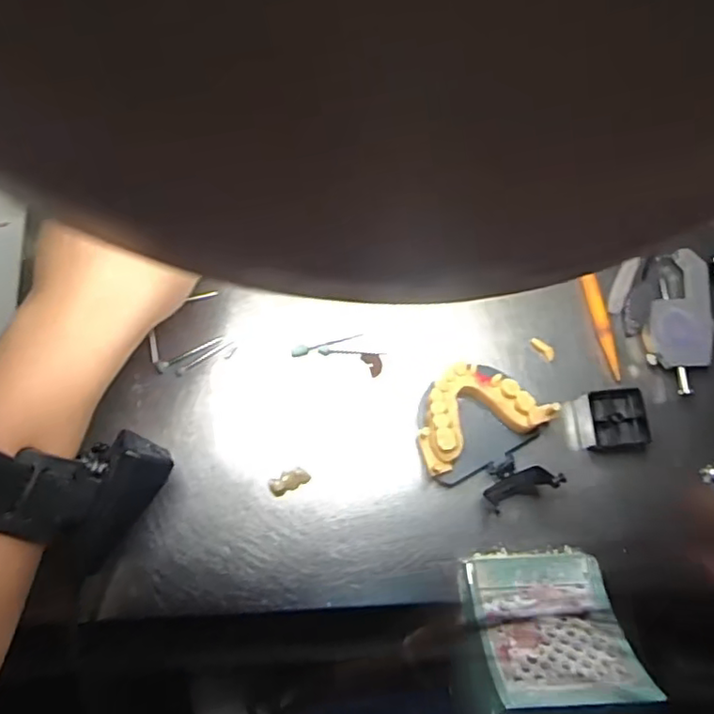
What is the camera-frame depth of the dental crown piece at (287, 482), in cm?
35.4
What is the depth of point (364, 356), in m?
0.374
